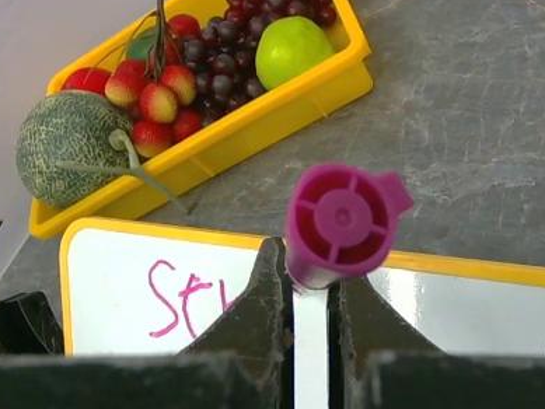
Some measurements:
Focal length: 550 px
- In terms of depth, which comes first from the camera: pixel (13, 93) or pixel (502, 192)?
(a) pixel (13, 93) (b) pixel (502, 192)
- b
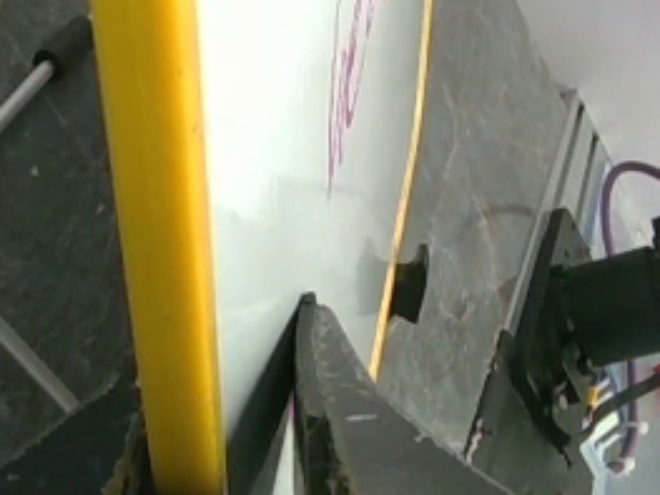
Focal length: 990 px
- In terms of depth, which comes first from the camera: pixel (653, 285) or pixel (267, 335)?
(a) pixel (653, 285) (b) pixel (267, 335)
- b
